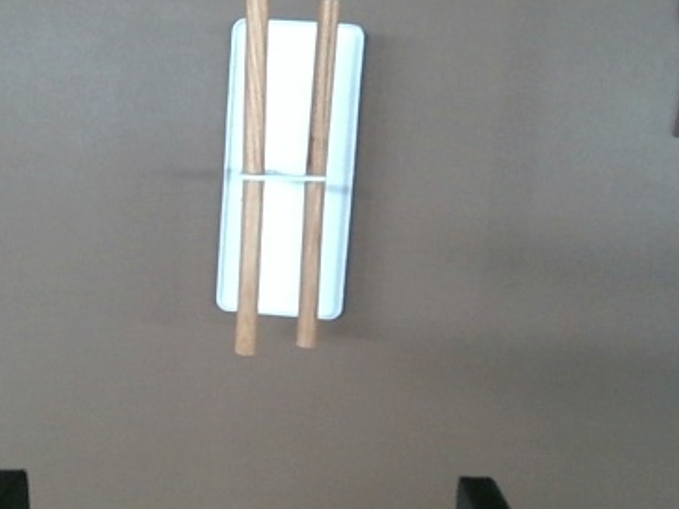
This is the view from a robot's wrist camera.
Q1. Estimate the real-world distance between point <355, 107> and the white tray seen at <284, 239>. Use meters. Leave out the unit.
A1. 0.124

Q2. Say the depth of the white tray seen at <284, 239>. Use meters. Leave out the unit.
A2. 0.562

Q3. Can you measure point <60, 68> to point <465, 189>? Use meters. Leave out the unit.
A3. 0.351

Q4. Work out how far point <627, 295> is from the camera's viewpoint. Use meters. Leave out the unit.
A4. 0.616

